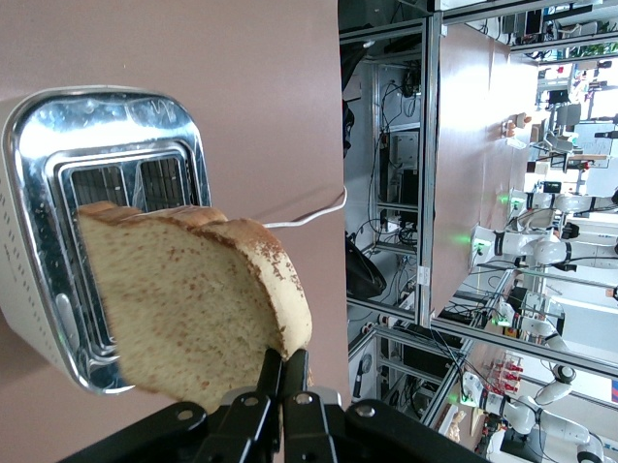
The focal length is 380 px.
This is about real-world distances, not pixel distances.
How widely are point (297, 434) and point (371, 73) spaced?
7.631 ft

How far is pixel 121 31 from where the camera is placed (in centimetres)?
44.3

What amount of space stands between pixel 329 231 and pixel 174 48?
1.602 ft

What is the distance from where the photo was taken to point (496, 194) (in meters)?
2.274

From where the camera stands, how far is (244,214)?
64.4 cm

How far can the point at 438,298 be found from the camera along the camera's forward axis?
1.625 metres

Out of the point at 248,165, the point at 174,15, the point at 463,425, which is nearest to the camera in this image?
the point at 174,15

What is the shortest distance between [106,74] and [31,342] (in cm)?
30.1

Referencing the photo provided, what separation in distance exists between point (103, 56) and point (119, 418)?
0.465m

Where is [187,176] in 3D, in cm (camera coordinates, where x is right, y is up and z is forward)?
(-11.0, 5.0, 34.2)

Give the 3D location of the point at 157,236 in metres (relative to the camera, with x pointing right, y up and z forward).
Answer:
(-0.069, -0.002, 0.172)

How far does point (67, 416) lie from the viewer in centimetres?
45.2

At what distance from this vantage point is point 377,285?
1755mm

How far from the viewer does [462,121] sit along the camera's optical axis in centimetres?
154.8

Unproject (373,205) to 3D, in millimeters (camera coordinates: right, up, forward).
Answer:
(415, 166, 2437)

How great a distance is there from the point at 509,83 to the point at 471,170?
2.688 ft

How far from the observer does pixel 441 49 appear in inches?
49.77

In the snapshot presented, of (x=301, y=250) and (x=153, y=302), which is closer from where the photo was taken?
(x=153, y=302)

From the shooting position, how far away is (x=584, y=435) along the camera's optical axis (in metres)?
1.928

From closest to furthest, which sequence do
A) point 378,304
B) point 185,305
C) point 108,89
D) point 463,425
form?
point 185,305 < point 108,89 < point 378,304 < point 463,425

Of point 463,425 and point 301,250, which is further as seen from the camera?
point 463,425

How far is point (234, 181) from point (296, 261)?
0.234m

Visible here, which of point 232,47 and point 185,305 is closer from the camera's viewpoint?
point 185,305
